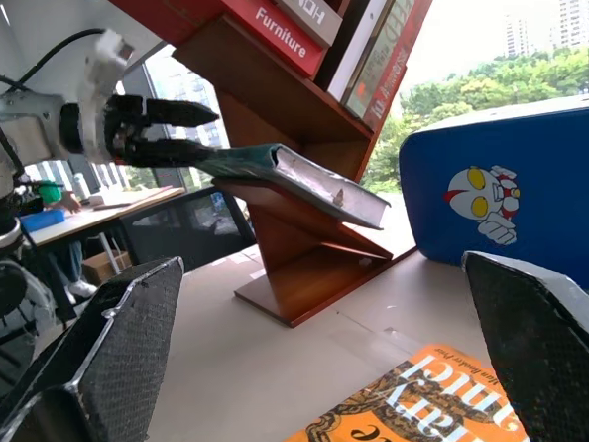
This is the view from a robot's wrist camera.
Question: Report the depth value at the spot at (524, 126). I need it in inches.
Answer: I'd estimate 13 inches.

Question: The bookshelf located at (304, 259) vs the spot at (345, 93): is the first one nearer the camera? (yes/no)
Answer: No

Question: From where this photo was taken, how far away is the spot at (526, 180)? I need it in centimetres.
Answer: The camera is 33 centimetres from the spot at (526, 180).

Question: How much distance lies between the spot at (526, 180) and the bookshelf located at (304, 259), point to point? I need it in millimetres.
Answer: They're about 313 millimetres apart.

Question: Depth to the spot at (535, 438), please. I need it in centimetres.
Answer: Maybe 7 centimetres.

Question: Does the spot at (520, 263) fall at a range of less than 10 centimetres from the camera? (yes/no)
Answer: Yes

